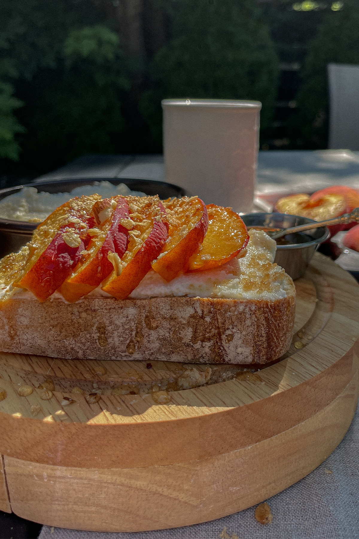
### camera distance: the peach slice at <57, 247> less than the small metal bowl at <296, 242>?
Yes.

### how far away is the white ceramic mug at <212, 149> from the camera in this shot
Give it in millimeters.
477 mm.

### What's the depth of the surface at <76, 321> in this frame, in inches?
12.6 in.

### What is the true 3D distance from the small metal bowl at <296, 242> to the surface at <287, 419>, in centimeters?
14.7 cm.

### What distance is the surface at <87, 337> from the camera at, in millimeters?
322 mm.

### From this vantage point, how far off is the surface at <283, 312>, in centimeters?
31.4 cm.

